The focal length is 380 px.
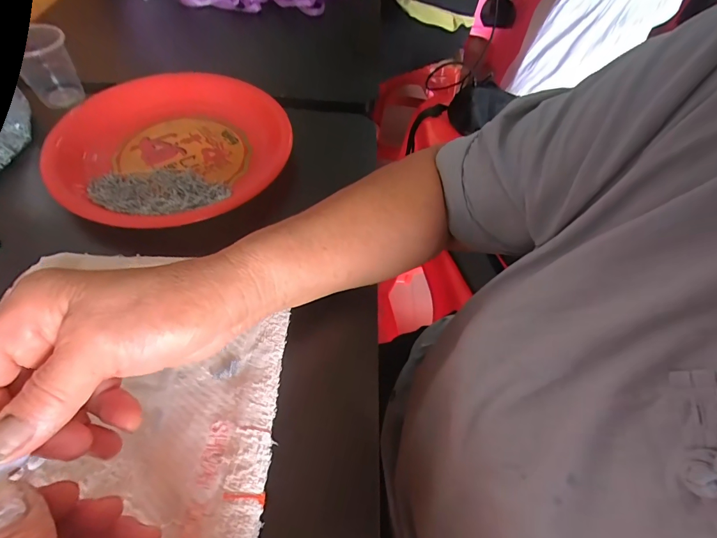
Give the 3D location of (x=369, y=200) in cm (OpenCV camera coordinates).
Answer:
(0.8, -5.0, 27.8)

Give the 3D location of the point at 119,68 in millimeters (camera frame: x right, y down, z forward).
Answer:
(-442, -371, 698)

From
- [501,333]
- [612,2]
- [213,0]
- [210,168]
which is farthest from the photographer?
[612,2]

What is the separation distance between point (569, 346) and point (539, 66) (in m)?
1.41

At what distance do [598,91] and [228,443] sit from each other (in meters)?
0.30

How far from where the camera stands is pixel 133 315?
0.17 metres

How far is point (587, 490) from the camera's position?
17.7 centimetres

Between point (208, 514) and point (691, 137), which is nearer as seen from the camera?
point (691, 137)

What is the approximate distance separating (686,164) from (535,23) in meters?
1.75

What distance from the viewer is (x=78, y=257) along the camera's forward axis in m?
0.30

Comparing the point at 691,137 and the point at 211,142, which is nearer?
the point at 691,137

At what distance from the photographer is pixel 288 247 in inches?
9.06

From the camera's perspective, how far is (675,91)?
0.18 meters

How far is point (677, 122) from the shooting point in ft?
0.57

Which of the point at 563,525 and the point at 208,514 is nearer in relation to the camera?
the point at 563,525

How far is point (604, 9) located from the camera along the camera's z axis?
1187 millimetres

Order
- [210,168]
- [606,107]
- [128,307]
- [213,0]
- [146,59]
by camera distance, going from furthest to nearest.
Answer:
[146,59], [213,0], [210,168], [606,107], [128,307]

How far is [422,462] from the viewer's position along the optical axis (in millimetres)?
310

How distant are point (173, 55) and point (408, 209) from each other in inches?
23.86

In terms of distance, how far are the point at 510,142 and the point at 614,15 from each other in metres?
1.34

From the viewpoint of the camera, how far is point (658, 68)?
18.9 centimetres

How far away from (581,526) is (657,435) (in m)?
0.06

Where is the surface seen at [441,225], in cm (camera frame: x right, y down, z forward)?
(6.7, -3.5, 30.3)
